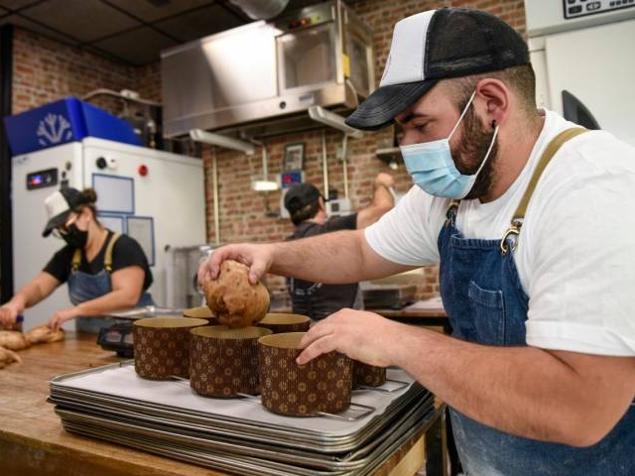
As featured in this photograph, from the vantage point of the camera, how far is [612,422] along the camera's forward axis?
747mm

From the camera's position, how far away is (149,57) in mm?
5785

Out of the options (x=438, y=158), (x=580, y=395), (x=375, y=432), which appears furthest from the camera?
(x=438, y=158)

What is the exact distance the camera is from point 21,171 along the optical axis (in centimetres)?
456

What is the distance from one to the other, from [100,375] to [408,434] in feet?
2.31

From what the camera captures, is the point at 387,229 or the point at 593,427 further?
the point at 387,229

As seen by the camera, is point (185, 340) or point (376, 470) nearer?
point (376, 470)

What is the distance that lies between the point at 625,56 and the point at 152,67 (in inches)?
201

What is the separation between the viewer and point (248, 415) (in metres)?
0.88

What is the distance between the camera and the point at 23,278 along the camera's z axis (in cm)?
457

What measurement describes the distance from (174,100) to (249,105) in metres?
0.95

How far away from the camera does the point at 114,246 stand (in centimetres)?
303

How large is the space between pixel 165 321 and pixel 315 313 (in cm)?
181

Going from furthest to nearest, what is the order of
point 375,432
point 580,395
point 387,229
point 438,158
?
point 387,229 > point 438,158 > point 375,432 > point 580,395

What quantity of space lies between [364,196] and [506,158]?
3.63 meters

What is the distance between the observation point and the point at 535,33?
2486 mm

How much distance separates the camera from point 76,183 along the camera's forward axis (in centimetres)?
414

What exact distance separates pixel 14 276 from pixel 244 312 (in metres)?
4.43

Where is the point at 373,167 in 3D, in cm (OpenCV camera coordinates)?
(52, -65, 464)

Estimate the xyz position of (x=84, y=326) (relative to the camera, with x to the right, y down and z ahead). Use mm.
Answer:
(-1295, 494, 2805)

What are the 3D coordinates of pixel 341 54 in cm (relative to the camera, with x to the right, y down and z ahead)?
(19, -146, 400)

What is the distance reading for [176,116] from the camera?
4913 mm

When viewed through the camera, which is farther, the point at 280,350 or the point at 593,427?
the point at 280,350
